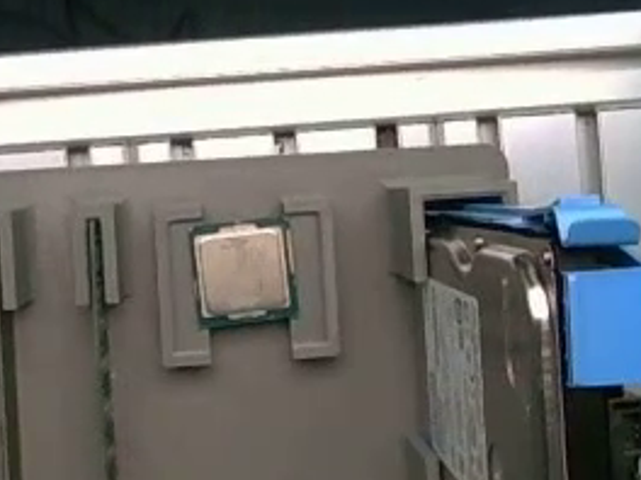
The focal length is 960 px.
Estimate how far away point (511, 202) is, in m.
0.358
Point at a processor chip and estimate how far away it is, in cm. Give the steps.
Position in the image: (246, 287)
Edge pixels: (240, 225), (249, 324)
Span in the image = √((249 - 240)² + (324 - 225)²) = 99 px
True span ≈ 3.6 cm
Depth = focal length · true span / span in the image = 960 · 3.6 / 99 = 34.9 cm
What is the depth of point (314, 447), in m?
0.362
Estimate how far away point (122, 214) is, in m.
0.359
